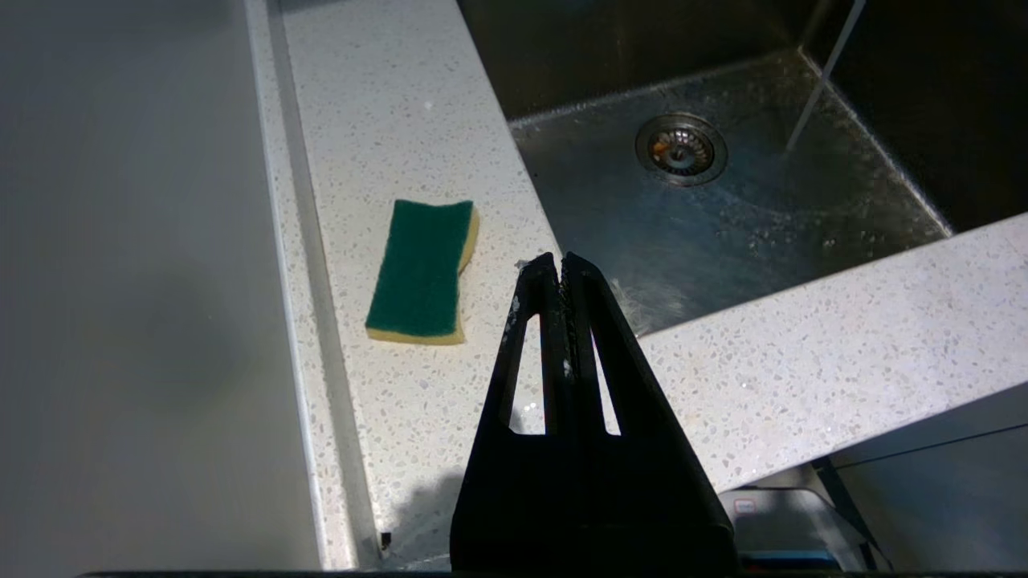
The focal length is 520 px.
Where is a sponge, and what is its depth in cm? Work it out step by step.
Pixel: (422, 269)
Edges: (381, 264), (460, 275)
Size in pixels = sqrt((460 - 381)^2 + (275 - 264)^2) = 80 px
True size ≈ 5.9 cm
Distance = focal length * true size / size in pixels = 520 * 5.9 / 80 = 38.4 cm
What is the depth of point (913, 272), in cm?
34.3
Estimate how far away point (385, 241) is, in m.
0.387
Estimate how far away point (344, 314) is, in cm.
35.3
